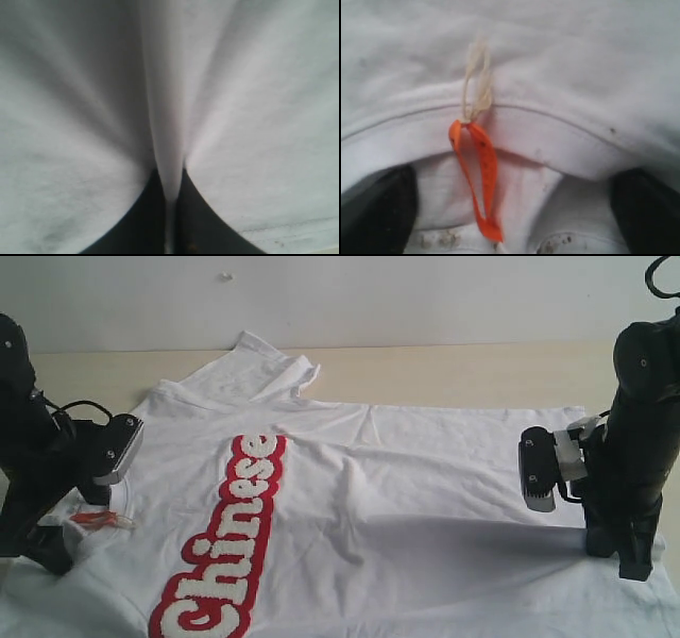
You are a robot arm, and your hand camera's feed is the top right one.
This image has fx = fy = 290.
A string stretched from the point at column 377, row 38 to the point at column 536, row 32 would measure 55 mm.
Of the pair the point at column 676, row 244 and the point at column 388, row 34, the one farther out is the point at column 388, row 34.
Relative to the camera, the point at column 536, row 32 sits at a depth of 100 mm.
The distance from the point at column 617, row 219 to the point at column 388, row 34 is 102 mm.
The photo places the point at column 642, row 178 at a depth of 101 mm.
